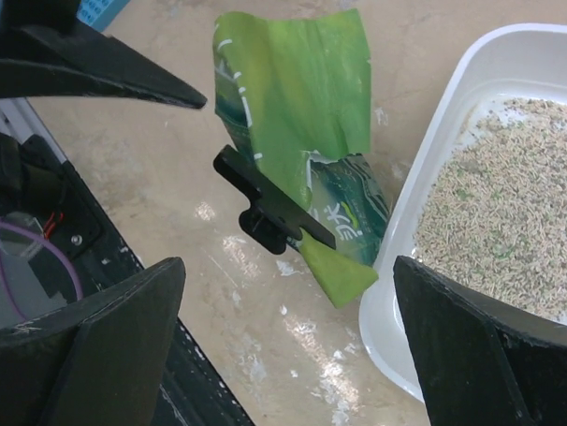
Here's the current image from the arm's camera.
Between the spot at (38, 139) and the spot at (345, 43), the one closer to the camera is the spot at (345, 43).
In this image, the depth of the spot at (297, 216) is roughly 24 cm.
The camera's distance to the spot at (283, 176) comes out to 25 cm.
